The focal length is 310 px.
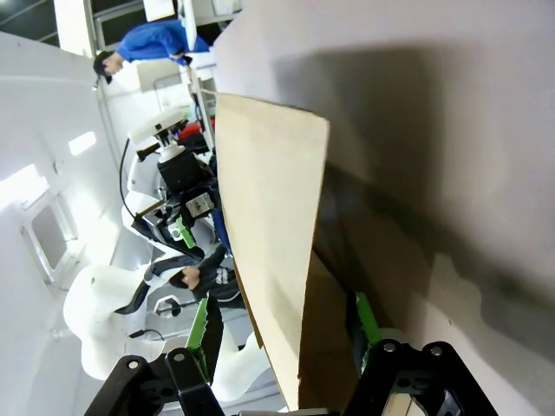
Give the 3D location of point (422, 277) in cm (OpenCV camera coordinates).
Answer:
(7.9, 3.4, 15.8)

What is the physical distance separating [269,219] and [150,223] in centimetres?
29.1

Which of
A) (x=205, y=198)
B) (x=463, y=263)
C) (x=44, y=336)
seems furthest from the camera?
(x=44, y=336)

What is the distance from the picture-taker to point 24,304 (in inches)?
69.58

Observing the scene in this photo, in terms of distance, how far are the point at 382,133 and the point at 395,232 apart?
58mm

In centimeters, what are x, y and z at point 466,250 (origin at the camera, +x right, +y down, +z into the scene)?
(8.1, 1.5, 11.9)

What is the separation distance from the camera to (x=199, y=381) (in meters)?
0.091

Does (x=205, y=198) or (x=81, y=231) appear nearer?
(x=205, y=198)

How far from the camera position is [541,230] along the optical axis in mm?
77

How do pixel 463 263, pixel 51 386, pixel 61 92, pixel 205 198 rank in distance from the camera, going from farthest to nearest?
1. pixel 61 92
2. pixel 51 386
3. pixel 205 198
4. pixel 463 263

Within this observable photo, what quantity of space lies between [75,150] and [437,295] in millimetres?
4434

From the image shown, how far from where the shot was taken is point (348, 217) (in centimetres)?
23.9

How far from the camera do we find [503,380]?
0.334 feet

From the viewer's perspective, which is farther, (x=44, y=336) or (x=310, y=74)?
(x=44, y=336)

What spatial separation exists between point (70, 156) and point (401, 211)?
13.730 ft

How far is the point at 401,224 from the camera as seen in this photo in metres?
0.168

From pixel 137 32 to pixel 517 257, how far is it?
2299 mm

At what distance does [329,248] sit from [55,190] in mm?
3455

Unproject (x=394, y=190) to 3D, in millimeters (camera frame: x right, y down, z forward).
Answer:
(63, -14, 164)

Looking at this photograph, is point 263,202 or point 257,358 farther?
point 257,358

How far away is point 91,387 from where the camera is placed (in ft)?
7.296

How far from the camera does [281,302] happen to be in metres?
0.165

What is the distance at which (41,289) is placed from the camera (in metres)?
2.055
